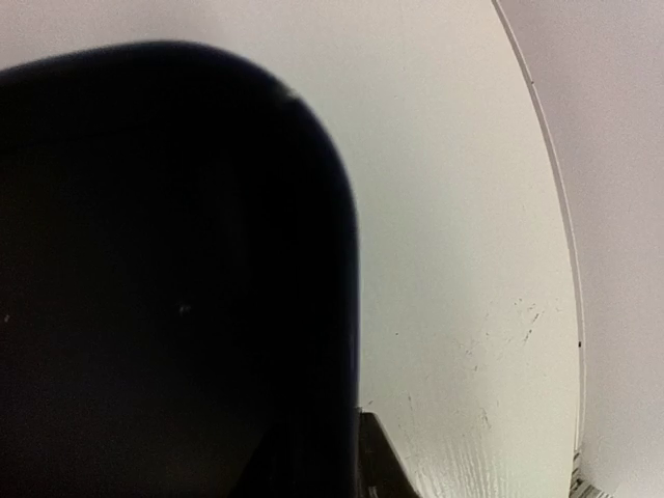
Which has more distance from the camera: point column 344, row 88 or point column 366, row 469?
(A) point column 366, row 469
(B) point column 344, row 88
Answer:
B
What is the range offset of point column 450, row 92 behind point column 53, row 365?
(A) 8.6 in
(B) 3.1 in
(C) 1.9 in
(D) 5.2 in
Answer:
C
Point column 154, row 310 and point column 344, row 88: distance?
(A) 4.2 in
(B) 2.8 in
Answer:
A
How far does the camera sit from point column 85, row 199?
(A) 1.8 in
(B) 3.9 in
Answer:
B
